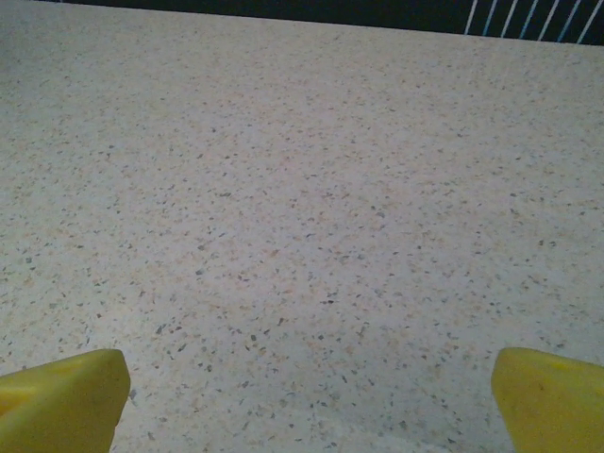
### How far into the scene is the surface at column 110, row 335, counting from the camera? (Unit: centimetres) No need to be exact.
18 centimetres.

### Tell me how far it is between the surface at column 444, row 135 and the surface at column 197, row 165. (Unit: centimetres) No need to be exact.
19 centimetres or so.

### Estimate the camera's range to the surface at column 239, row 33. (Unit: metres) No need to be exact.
It's roughly 0.40 metres from the lens.

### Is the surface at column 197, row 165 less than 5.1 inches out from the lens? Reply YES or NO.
NO.

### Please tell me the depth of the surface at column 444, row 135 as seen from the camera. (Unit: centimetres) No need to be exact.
Around 28 centimetres.

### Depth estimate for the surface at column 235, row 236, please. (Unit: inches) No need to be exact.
I'd estimate 9 inches.

